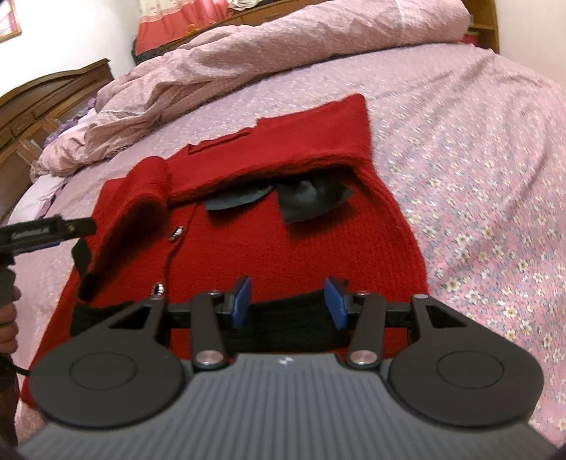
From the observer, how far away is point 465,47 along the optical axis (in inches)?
20.57

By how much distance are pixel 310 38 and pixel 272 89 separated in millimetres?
198

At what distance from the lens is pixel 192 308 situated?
0.081m

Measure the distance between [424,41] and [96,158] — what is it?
1.114m

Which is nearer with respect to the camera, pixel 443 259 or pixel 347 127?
pixel 443 259

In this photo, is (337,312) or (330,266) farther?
(330,266)

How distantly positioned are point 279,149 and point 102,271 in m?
0.264

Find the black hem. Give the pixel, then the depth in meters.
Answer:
(286, 318), 0.173 meters

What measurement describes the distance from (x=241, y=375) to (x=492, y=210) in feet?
0.739

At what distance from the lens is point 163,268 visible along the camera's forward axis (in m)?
0.231

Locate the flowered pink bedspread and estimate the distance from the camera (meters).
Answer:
(488, 212), 0.174 meters

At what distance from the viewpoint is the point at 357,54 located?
0.616 metres

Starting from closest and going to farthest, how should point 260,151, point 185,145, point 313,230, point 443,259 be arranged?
point 443,259 < point 313,230 < point 260,151 < point 185,145

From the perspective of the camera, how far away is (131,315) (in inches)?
2.84

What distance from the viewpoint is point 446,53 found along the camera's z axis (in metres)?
0.484

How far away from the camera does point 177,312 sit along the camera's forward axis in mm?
85

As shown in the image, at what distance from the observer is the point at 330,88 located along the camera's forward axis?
47.1cm

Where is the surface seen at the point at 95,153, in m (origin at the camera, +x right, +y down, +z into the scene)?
(-0.649, -0.220, 0.699)

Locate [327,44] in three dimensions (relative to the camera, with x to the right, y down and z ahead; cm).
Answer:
(11.0, -47.4, 59.5)
